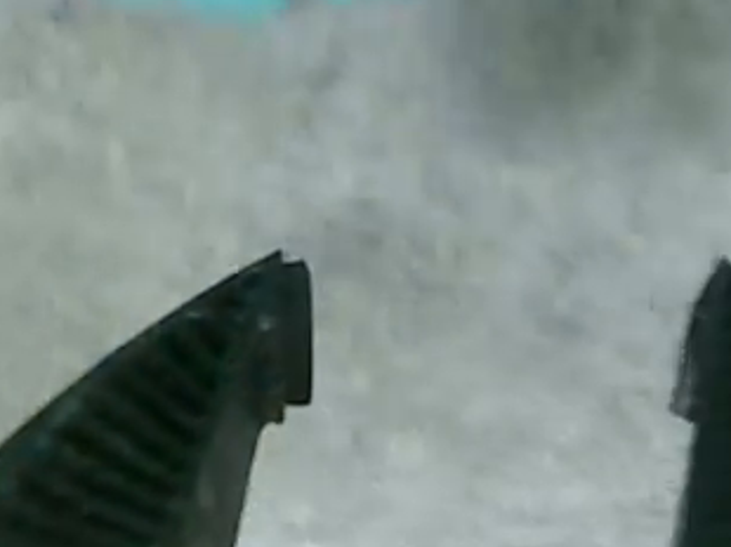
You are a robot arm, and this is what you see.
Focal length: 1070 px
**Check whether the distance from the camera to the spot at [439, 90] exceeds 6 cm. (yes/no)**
yes

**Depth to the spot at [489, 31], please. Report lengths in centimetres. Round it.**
13 cm or so.

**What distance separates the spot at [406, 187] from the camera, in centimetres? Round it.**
The depth is 15 cm.

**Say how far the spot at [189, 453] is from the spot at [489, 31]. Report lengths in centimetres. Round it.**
That's roughly 6 cm.

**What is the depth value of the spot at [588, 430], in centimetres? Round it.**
19 cm from the camera.

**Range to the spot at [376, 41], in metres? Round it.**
It's about 0.13 m away.

